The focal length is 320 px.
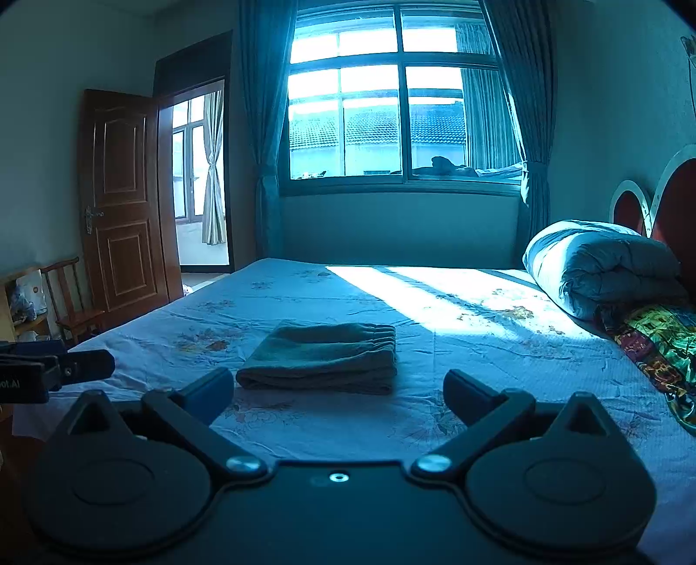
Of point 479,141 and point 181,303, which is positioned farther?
point 479,141

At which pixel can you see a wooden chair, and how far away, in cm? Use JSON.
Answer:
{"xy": [74, 300], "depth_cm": 167.9}

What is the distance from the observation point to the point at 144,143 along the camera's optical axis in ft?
6.753

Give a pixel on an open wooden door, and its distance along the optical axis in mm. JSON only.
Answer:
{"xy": [122, 204], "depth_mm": 1982}

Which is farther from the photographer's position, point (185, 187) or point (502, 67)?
point (185, 187)

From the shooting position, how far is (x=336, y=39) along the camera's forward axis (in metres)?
1.795

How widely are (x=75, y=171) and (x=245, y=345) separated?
2.092 meters

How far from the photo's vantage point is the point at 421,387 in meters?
0.560

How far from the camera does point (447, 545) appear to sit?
0.037 m

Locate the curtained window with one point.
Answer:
[400, 113]

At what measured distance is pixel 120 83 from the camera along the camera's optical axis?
171.8 centimetres

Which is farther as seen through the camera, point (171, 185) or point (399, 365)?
point (171, 185)

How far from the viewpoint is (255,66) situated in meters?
1.707

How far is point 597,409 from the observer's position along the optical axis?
2.55 inches

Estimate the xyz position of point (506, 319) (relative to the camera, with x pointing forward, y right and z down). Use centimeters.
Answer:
(82.9, 46.8, 6.6)

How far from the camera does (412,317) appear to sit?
887 millimetres

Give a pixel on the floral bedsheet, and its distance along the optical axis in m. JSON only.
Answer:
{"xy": [479, 348], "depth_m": 0.681}

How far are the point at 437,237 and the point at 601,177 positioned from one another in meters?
1.121

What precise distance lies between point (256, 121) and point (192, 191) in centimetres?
259.6

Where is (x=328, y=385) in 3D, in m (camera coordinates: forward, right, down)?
(0.556, -0.022, 0.156)

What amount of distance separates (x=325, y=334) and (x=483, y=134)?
2.137 meters
